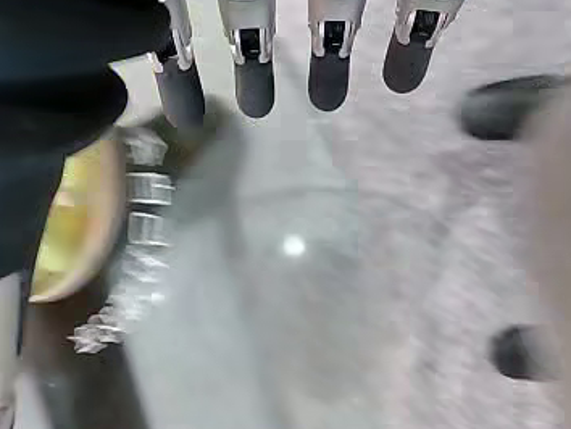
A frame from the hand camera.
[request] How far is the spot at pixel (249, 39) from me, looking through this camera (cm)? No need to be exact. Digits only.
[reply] 15
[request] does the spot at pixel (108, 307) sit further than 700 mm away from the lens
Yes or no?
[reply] No.
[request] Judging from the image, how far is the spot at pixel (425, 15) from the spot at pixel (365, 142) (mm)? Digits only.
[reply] 535
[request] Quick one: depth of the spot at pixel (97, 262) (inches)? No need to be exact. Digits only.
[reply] 13
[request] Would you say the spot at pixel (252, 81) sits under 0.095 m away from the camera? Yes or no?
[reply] No.
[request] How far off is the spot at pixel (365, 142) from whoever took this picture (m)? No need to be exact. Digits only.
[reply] 0.67
